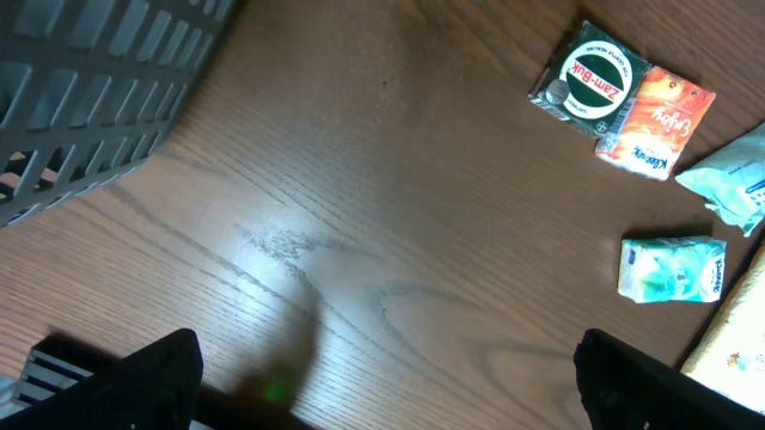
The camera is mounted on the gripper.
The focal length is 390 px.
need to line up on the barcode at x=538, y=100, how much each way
Right: 12.0 cm, up: 2.0 cm
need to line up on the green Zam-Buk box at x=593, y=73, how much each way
Right: 15.5 cm, up: 4.1 cm
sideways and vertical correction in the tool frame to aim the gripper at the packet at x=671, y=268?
Right: 23.7 cm, down: 10.7 cm
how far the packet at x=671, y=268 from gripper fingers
32.6 cm
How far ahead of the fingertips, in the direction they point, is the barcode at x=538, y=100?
24.1 cm
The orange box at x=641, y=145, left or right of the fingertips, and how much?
Right: 19.6 cm
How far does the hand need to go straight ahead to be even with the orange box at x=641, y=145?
21.9 cm
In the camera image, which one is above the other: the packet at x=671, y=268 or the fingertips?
The packet at x=671, y=268
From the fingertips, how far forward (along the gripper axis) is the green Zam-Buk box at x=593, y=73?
23.4 cm
